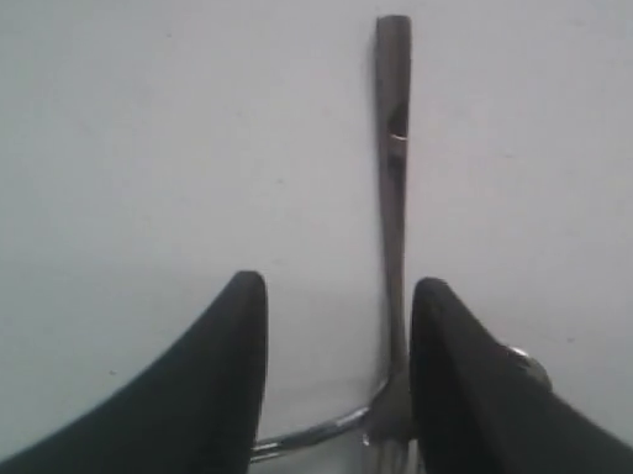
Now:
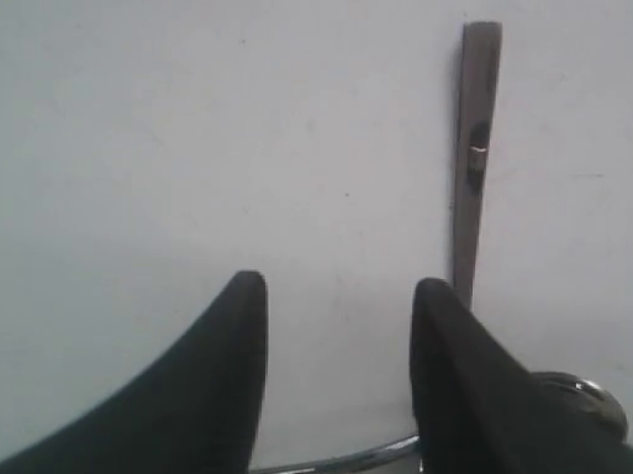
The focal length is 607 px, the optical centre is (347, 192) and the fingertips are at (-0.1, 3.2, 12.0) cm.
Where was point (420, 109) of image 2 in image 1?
[342, 100]
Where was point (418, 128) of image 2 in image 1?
[342, 119]
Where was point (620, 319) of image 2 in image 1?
[538, 292]
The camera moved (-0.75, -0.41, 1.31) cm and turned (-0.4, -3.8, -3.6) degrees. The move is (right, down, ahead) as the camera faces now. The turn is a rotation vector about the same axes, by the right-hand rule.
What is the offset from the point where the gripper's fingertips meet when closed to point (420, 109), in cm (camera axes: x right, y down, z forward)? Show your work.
In image 1: (342, 100)
Lens distortion: small
Corrected for the turn = (342, 100) rotated by (0.4, 3.8, 3.6) degrees = (388, 97)
Parallax in x = 388 - 420 = -32 px
Pixels from centre = 388 - 347 = 41 px
Depth = (focal length * move right - pixels from centre * move ahead) / parallax = (607 * (-0.75) - 41 * 1.31) / (-32) = (-455.25 - 53.71) / (-32) = -508.96 / (-32) = 15.9 cm
Right of the camera = (x - centre x) * depth / focal length = (420 - 347) * 15.9 / 607 = 1.9 cm
Down from the camera = (y - centre y) * depth / focal length = (109 - 192) * 15.9 / 607 = -2.2 cm
From the fingertips = (right, down, depth) - fingertips = (1.9, -2.2, 15.9) - (-0.1, 3.2, 12.0) = (2.0, -5.4, 3.9) cm
Would the fingertips close on that exact spot? no
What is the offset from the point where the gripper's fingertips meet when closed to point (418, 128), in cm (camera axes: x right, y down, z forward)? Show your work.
In image 1: (342, 119)
Lens distortion: small
Corrected for the turn = (342, 119) rotated by (0.4, 3.8, 3.6) degrees = (387, 116)
Parallax in x = 387 - 418 = -31 px
Pixels from centre = 387 - 347 = 40 px
Depth = (focal length * move right - pixels from centre * move ahead) / parallax = (607 * (-0.75) - 40 * 1.31) / (-31) = (-455.25 - 52.4) / (-31) = -507.65 / (-31) = 16.4 cm
Right of the camera = (x - centre x) * depth / focal length = (418 - 347) * 16.4 / 607 = 1.9 cm
Down from the camera = (y - centre y) * depth / focal length = (128 - 192) * 16.4 / 607 = -1.7 cm
From the fingertips = (right, down, depth) - fingertips = (1.9, -1.7, 16.4) - (-0.1, 3.2, 12.0) = (2.0, -4.9, 4.4) cm
Would the fingertips close on that exact spot? no
